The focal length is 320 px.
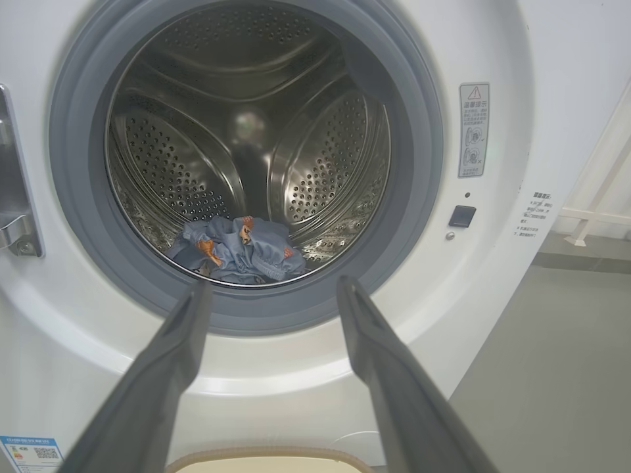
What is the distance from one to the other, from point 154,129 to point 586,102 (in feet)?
1.953

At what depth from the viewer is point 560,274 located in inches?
57.96

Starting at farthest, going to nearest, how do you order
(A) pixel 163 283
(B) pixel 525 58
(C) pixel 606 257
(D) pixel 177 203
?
(C) pixel 606 257
(D) pixel 177 203
(A) pixel 163 283
(B) pixel 525 58

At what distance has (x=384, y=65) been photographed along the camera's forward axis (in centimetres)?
25.4

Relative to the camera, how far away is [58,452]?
35.2 centimetres

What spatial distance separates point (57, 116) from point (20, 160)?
0.156 ft

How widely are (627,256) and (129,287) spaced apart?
2090 millimetres

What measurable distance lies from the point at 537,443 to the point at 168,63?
100.5 cm

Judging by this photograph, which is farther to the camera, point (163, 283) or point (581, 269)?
point (581, 269)

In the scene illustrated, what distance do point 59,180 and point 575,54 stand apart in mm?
418

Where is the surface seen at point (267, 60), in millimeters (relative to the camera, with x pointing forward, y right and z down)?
(540, -81, -294)

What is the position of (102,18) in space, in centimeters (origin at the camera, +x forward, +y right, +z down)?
(20.0, -14.1, -14.5)

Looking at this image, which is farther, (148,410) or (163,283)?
(163,283)

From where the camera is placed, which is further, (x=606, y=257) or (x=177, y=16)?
(x=606, y=257)

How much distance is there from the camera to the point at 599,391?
83.6cm

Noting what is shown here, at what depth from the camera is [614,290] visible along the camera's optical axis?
4.660 ft

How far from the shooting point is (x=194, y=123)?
22.44 inches

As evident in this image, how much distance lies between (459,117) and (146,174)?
1.794ft

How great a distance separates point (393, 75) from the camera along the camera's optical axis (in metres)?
0.259

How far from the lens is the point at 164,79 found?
528 millimetres

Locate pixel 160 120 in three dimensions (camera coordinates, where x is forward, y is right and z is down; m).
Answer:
(0.559, -0.279, -0.209)

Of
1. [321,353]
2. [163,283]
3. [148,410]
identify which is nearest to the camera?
[148,410]

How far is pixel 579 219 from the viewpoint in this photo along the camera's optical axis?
5.336 ft
